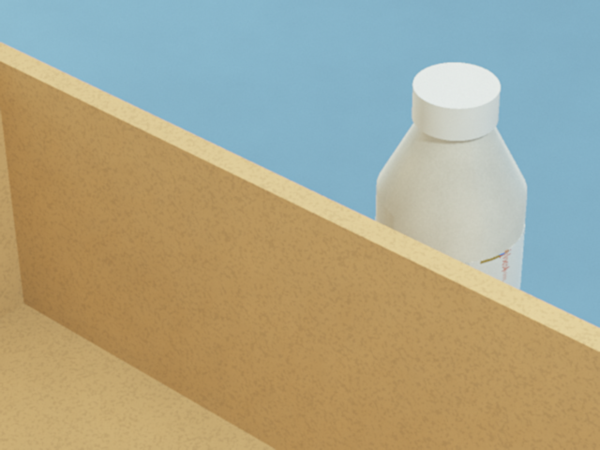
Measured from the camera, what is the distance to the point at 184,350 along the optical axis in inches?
27.86

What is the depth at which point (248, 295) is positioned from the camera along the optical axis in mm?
664

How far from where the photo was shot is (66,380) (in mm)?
731

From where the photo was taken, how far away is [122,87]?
0.912 m

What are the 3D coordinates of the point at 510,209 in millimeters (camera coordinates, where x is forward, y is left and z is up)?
(655, -74, 5)

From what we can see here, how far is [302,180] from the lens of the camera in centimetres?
84.6

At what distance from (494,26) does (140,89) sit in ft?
0.612

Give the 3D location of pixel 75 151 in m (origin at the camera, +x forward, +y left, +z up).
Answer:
(0.695, 0.083, 0.027)

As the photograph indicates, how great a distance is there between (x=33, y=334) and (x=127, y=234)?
8.2 centimetres

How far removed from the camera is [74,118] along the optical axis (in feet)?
2.248

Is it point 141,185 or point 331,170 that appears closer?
point 141,185

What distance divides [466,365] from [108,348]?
0.625ft

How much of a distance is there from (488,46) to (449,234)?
309 mm

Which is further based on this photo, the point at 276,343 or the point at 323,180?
the point at 323,180

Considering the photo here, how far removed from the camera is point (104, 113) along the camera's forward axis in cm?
67.1

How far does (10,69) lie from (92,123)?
0.141 feet

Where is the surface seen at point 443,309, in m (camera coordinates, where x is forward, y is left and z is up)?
(0.598, -0.046, -0.027)

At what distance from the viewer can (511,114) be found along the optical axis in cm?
88.9

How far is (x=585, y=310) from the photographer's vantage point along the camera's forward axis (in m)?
0.768

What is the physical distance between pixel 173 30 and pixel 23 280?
234mm

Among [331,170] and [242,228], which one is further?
[331,170]
